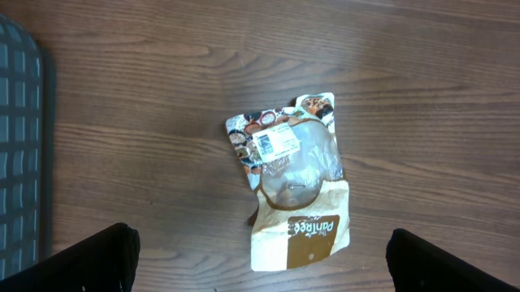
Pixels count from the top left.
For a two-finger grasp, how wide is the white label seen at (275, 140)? 0.047 m
